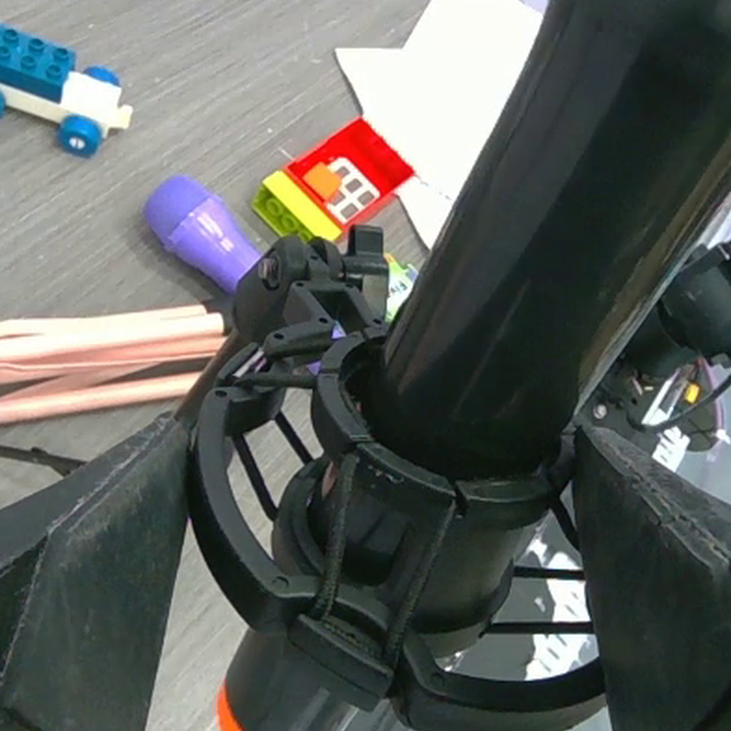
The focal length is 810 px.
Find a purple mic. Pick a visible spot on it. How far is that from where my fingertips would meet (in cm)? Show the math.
Where the fingertips would meet: pixel (377, 430), depth ≈ 14.9 cm
Purple mic: pixel (190, 218), depth ≈ 51.6 cm
Ahead = object depth − fingertip depth = 51.6 − 14.9 = 36.7 cm
Right of the fingertips ≈ -12.6 cm
Down from the fingertips ≈ -9.2 cm
Distance = √(ahead² + right² + down²) = √(36.7² + (-12.6)² + (-9.2)²) = 39.9 cm
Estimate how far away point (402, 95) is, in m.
0.709
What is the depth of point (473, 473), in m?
0.129
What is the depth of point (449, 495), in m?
0.123
